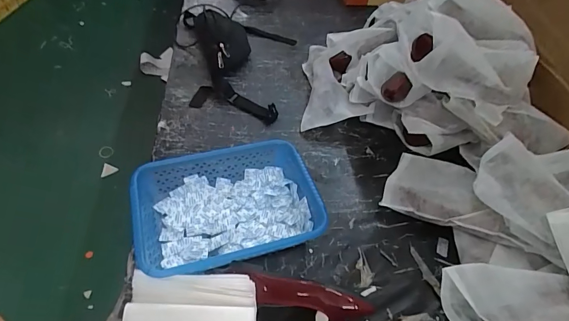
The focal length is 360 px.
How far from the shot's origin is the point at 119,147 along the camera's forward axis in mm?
1843

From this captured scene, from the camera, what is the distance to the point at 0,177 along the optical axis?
1.801m

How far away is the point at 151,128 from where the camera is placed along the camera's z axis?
192.1 cm

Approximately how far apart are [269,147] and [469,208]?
411 mm

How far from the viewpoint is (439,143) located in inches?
33.33

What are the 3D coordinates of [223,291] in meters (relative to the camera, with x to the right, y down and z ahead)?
(-0.097, 0.208, 0.574)

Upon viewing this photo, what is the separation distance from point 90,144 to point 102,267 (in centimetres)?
75.5

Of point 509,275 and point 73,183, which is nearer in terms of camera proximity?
point 509,275

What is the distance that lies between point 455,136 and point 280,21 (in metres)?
0.794

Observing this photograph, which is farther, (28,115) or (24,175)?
(28,115)

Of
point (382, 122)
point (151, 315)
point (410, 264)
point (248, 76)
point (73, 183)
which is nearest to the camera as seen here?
point (151, 315)

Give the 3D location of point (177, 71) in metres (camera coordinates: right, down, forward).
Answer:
(-0.312, -0.261, 1.056)

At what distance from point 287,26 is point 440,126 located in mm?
722

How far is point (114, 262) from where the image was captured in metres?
1.424

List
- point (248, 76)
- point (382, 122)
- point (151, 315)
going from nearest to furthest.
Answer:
point (151, 315)
point (382, 122)
point (248, 76)

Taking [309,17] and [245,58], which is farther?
[309,17]

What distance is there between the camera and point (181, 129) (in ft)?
2.962

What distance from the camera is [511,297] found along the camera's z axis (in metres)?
0.555

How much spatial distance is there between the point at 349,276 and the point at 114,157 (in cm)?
152.4

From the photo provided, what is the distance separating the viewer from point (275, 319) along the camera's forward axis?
0.604m

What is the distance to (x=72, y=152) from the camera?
1853mm

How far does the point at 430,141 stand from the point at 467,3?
29.9 centimetres

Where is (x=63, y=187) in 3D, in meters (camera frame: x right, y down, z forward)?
(-1.073, 0.128, 1.749)
